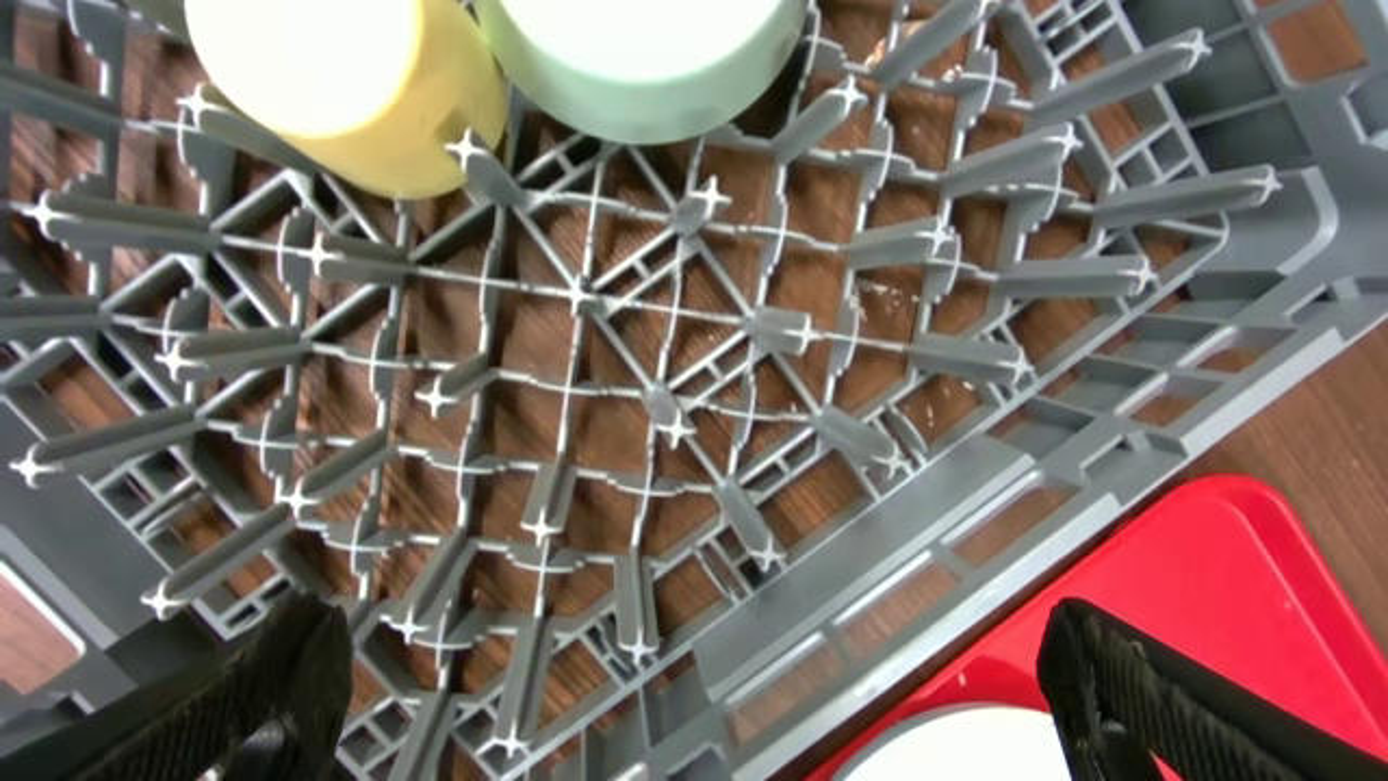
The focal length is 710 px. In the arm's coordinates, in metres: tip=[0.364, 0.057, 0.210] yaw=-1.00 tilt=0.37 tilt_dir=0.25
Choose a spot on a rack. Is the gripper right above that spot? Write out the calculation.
Rack: pixel (649, 413)
Going straight down, the gripper lands at: (634, 416)
Error right in the image: about 0.005 m
Error up in the image: about 0.005 m
Image right, in the arm's axes = (cos(yaw), sin(yaw)) = (cos(-1.00), sin(-1.00)) = (0.540, -0.841)
Image up, in the arm's axes = (-sin(yaw), cos(yaw)) = (0.841, 0.540)
Move = error right * image right + error up * image up = 0.005 * (0.540, -0.841) + 0.005 * (0.841, 0.540) = (0.007, -0.002) m
Target = tip + move = (0.364, 0.057) + (0.007, -0.002) = (0.371, 0.055) m
Length of the move = sqrt(0.007^2 + (-0.002)^2) = 0.007 m
Lined up (within 0.02 m)? 0.007 < 0.02, so yes
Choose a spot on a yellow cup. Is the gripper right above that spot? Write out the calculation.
Yellow cup: pixel (326, 79)
Going straight down, the gripper lands at: (634, 416)
Error right in the image: about -0.082 m
Error up in the image: about 0.104 m
Image right, in the arm's axes = (cos(yaw), sin(yaw)) = (cos(-1.00), sin(-1.00)) = (0.540, -0.841)
Image up, in the arm's axes = (-sin(yaw), cos(yaw)) = (0.841, 0.540)
Move = error right * image right + error up * image up = -0.082 * (0.540, -0.841) + 0.104 * (0.841, 0.540) = (0.043, 0.125) m
Target = tip + move = (0.364, 0.057) + (0.043, 0.125) = (0.407, 0.182) m
Length of the move = sqrt(0.043^2 + 0.125^2) = 0.132 m
Lined up (within 0.02 m)? 0.132 >= 0.02, so no
